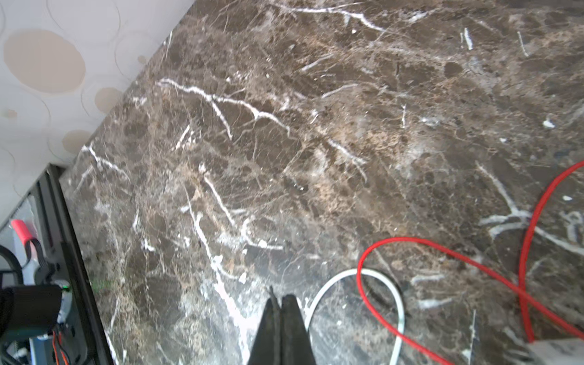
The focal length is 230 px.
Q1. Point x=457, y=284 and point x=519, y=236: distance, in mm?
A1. Around 56 mm.

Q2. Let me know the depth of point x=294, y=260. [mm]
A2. Around 232 mm.

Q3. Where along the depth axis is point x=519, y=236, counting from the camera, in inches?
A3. Around 7.1 in.

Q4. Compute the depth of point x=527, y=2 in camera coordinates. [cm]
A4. Around 22.4 cm.

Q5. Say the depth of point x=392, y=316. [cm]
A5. Around 19.2 cm.

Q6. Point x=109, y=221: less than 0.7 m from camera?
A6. Yes.

